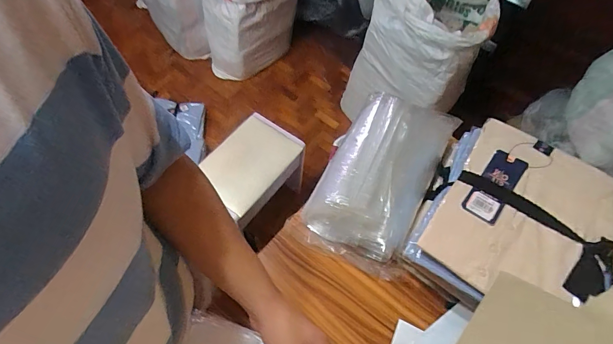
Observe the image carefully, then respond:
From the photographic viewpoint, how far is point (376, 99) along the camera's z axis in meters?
0.672

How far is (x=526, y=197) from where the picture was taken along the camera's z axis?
1.549 ft

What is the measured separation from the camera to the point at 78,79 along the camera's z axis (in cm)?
23.5

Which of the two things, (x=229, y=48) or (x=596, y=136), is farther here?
(x=229, y=48)

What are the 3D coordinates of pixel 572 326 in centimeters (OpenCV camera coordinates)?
(30.0, 17.4, 39.5)

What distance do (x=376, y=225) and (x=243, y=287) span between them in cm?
21.5

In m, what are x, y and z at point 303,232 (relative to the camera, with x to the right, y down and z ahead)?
(-0.005, 0.103, 0.591)

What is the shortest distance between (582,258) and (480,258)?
12.4cm

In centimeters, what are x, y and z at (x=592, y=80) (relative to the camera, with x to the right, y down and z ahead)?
(93.9, -30.0, 115.3)

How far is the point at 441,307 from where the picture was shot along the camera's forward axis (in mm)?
550

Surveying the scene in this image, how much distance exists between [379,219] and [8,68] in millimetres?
445

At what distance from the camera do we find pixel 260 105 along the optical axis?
173.9 centimetres

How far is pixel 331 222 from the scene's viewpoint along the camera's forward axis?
58.6cm

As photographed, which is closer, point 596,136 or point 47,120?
point 47,120

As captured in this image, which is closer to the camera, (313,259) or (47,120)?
(47,120)

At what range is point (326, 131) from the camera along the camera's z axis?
1681 millimetres

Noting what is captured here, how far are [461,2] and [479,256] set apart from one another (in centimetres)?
113.7

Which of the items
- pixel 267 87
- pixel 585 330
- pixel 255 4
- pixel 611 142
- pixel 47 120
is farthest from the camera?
pixel 267 87

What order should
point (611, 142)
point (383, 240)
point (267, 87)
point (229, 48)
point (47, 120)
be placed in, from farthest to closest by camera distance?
point (267, 87), point (229, 48), point (611, 142), point (383, 240), point (47, 120)

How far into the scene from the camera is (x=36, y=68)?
8.10 inches

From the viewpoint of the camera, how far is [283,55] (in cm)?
181.4

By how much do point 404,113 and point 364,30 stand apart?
54.73 inches

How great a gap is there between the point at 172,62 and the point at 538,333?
1867 millimetres
